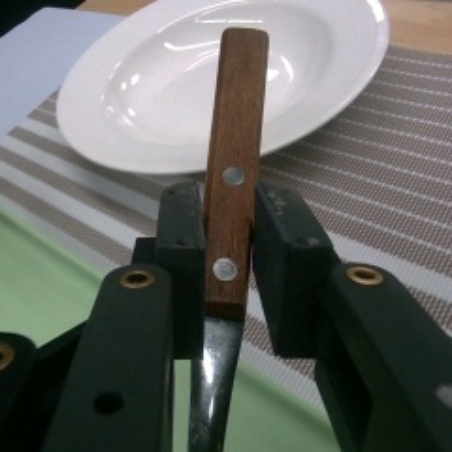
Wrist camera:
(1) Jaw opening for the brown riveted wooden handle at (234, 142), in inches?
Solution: Approximately 0.5 in
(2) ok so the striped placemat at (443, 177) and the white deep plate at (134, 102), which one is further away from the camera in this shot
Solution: The white deep plate
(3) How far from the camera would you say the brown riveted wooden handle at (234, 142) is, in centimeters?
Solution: Approximately 10.4 cm
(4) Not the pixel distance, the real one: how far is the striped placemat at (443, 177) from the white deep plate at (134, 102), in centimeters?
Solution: Approximately 20.2 cm
